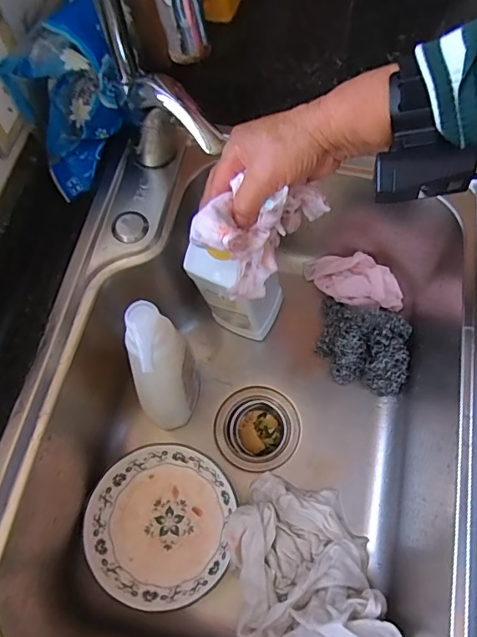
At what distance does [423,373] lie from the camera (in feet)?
1.970

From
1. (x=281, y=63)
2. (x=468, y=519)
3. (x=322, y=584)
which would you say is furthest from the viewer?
(x=281, y=63)

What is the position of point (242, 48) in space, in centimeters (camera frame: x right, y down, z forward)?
(0.6, -34.4, 61.7)

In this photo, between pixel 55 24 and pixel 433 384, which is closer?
pixel 55 24

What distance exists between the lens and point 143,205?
20.37 inches

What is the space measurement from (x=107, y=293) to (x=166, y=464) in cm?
22.4

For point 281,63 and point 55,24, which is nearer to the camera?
point 55,24

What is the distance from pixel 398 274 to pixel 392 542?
0.346 m

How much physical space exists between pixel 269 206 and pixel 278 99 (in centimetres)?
25.8

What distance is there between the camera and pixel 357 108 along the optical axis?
13.70 inches

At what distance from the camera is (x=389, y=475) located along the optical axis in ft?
1.882

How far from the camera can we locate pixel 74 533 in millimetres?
532

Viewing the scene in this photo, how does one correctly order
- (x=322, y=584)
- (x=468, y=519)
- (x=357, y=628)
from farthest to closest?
(x=322, y=584)
(x=357, y=628)
(x=468, y=519)

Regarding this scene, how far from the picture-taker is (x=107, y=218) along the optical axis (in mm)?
510

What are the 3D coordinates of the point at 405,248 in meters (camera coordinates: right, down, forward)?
(0.221, -0.092, 0.622)

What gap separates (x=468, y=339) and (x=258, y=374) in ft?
0.906

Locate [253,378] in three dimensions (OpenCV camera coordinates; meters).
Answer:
(0.021, 0.081, 0.639)

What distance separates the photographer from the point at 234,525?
51.6 cm

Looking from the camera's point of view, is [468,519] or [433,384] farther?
[433,384]

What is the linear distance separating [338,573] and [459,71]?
1.552ft

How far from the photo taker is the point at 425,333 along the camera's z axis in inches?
24.38

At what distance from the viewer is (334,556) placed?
1.656 ft

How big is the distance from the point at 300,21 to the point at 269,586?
697 mm
